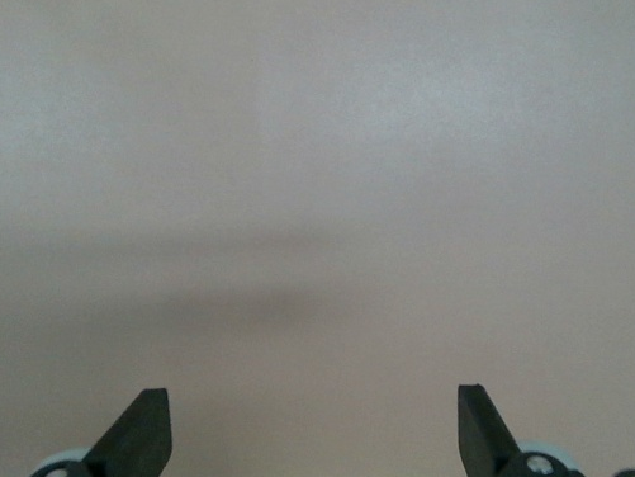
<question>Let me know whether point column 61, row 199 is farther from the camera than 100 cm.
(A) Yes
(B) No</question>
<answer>B</answer>
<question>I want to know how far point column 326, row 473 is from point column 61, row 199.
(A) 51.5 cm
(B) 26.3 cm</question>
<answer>A</answer>
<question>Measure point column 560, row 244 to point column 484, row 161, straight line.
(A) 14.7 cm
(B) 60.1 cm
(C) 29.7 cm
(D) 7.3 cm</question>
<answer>A</answer>
